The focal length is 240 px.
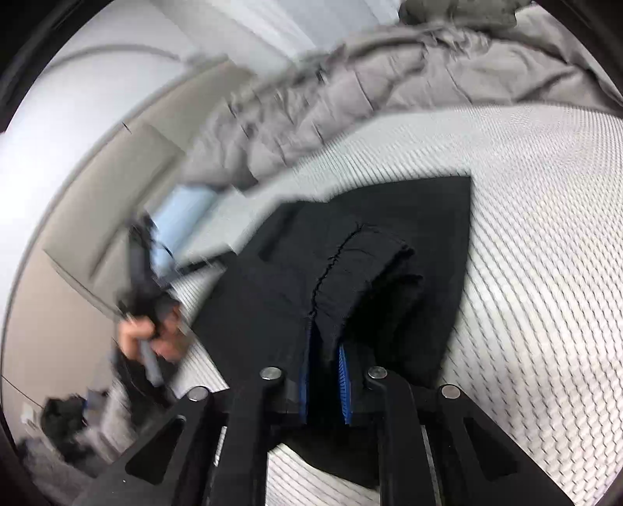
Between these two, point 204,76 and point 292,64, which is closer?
point 292,64

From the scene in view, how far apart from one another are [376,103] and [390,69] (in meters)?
0.097

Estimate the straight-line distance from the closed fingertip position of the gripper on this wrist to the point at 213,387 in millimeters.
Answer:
191

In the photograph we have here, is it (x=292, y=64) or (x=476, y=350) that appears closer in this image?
(x=476, y=350)

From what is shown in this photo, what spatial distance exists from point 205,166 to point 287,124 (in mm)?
335

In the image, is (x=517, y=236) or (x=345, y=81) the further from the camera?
(x=345, y=81)

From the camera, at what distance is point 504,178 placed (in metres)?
0.194

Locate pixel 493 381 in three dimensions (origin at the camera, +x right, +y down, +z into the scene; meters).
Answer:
(0.112, 0.079, 0.110)

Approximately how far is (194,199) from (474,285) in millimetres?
866

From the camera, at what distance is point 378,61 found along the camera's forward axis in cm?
39.5

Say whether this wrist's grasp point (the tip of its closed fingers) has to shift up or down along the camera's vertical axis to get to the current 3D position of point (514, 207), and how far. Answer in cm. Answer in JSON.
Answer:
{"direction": "up", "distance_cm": 9.0}

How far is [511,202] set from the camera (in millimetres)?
175

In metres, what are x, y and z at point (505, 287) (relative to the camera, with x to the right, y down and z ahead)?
(0.141, 0.019, 0.142)

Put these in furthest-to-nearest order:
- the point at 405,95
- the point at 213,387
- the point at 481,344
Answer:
the point at 405,95 → the point at 213,387 → the point at 481,344

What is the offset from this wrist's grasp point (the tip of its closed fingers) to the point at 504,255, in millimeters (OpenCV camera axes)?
(151, -41, 26)

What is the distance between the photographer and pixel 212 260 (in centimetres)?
28.8

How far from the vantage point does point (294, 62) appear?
0.579 metres

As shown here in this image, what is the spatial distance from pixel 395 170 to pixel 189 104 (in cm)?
167.3

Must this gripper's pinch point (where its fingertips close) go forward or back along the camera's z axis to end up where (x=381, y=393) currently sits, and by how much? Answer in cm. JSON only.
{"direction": "back", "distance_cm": 6.1}

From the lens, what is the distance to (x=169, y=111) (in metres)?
1.102

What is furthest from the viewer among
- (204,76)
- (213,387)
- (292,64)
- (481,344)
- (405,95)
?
(204,76)

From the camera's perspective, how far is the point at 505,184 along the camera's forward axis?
189 millimetres

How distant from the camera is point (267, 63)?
4.720ft

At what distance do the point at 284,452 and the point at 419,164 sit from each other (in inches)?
14.05

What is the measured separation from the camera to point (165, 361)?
0.248 metres

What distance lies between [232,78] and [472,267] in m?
2.210

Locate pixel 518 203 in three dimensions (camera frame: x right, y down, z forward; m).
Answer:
(0.194, -0.058, 0.169)
